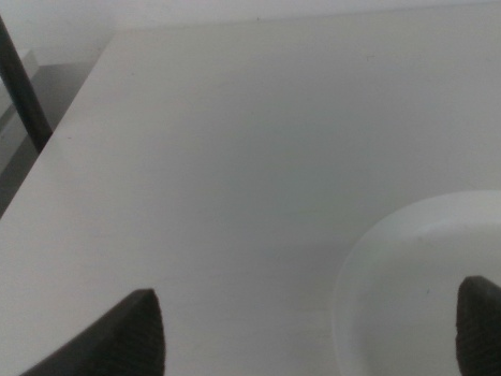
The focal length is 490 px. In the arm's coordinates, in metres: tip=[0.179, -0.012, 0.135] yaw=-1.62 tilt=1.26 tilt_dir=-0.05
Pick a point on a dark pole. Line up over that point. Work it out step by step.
Dark pole: at (9, 75)
Where the gripper would land: below the picture
Gap right in the picture ~ -0.225 m
Gap up in the picture ~ 0.279 m
Picture right, in the arm's axes = (cos(yaw), sin(yaw)) = (cos(-1.62), sin(-1.62)) = (-0.049, -0.999)
Picture up, in the arm's axes = (-sin(yaw), cos(yaw)) = (0.999, -0.049)
Move = gap right * picture right + gap up * picture up = -0.225 * (-0.049, -0.999) + 0.279 * (0.999, -0.049) = (0.290, 0.211) m
Target = tip + move = (0.179, -0.012) + (0.290, 0.211) = (0.469, 0.199) m
Distance to move = sqrt(0.290**2 + 0.211**2) = 0.359 m
Lined up before the move (within 0.02 m)? 0.359 >= 0.02, so no
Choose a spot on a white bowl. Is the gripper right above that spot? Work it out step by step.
White bowl: at (491, 269)
Where the gripper would land: below the picture
Gap right in the picture ~ 0.105 m
Gap up in the picture ~ 0.114 m
Picture right, in the arm's axes = (cos(yaw), sin(yaw)) = (cos(-1.62), sin(-1.62)) = (-0.049, -0.999)
Picture up, in the arm's axes = (-sin(yaw), cos(yaw)) = (0.999, -0.049)
Move = gap right * picture right + gap up * picture up = 0.105 * (-0.049, -0.999) + 0.114 * (0.999, -0.049) = (0.109, -0.110) m
Target = tip + move = (0.179, -0.012) + (0.109, -0.110) = (0.288, -0.122) m
Distance to move = sqrt(0.109**2 + (-0.110)**2) = 0.155 m
Lined up (within 0.02 m)? 0.155 >= 0.02, so no
